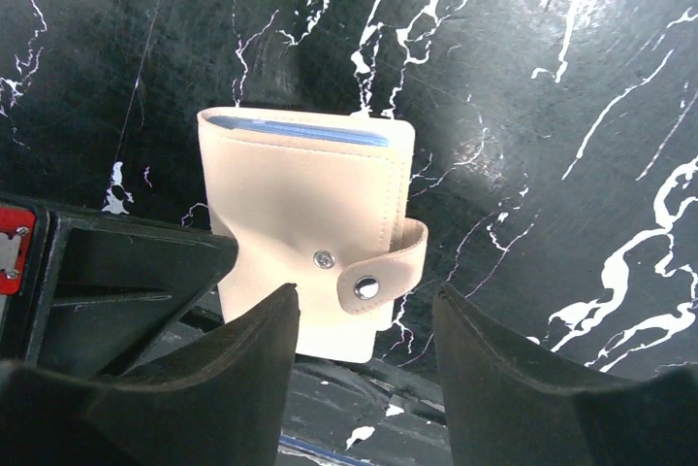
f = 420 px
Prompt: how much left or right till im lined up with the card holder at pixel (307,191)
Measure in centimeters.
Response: 2.1 left

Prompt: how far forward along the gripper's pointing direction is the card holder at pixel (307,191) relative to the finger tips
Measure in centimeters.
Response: 3.2

